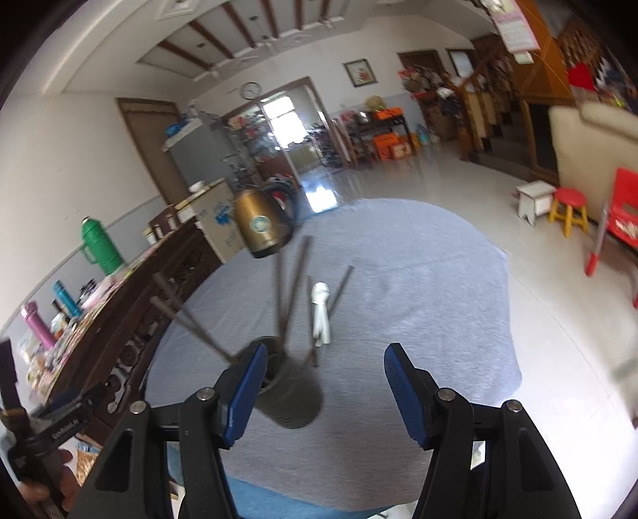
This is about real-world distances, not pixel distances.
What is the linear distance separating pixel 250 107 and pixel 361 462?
5070 mm

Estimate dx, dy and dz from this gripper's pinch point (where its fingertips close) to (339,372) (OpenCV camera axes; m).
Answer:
(0.022, 0.086, 0.185)

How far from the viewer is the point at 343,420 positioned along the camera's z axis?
25.5 cm

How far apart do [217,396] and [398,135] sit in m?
4.58

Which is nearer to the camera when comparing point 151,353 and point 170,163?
point 151,353

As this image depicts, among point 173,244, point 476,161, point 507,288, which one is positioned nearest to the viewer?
point 507,288

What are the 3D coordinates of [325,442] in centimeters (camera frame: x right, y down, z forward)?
(0.3, 18.4, 23.8)

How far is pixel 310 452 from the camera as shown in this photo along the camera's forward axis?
23.2cm

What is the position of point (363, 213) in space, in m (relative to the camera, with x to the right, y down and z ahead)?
(0.121, -0.201, 0.703)

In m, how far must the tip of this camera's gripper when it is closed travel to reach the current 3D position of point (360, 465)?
0.17

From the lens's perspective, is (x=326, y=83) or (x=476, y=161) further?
(x=326, y=83)

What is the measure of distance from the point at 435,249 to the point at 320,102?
4.60 meters

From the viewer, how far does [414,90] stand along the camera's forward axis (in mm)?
3430

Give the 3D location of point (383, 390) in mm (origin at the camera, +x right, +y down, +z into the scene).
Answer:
(72, 130, 267)

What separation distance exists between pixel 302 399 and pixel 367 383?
3.34 inches

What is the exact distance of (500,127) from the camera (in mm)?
1983

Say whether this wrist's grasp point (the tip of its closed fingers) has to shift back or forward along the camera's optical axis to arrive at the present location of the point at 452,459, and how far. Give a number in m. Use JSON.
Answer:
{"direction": "back", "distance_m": 0.083}

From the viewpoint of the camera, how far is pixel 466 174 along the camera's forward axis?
2175 mm

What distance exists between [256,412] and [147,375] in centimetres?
43.0

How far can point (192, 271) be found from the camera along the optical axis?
90.7cm

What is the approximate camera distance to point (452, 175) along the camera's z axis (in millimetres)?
2303

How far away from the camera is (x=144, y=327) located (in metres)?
0.58

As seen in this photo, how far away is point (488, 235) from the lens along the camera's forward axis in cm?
130.1

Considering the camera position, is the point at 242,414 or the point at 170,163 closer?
the point at 242,414

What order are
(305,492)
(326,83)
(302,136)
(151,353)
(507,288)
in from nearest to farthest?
(305,492) → (507,288) → (151,353) → (326,83) → (302,136)

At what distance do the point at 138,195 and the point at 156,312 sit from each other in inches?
77.98

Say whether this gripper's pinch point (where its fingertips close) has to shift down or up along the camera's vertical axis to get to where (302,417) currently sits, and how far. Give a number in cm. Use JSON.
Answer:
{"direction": "down", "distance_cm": 12.2}
